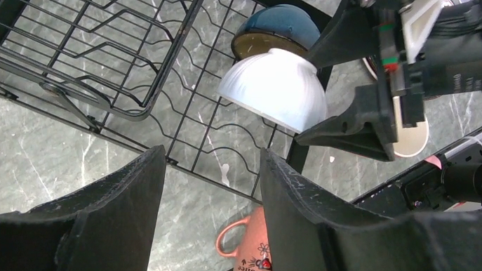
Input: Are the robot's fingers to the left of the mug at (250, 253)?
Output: yes
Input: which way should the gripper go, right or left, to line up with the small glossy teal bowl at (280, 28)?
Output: right
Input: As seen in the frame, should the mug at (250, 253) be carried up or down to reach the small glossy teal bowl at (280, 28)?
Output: up
